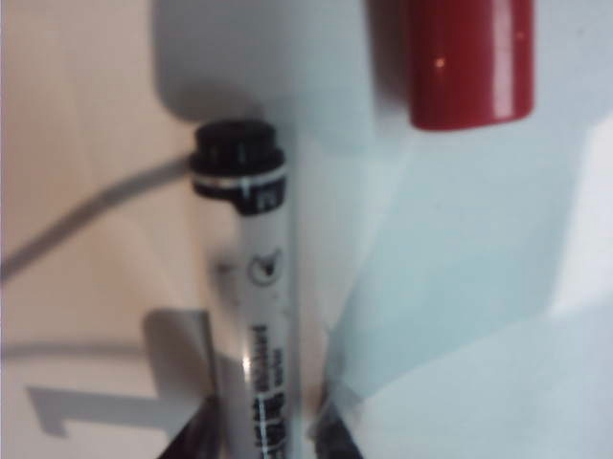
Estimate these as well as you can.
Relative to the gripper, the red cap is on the right.
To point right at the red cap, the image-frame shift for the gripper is up.
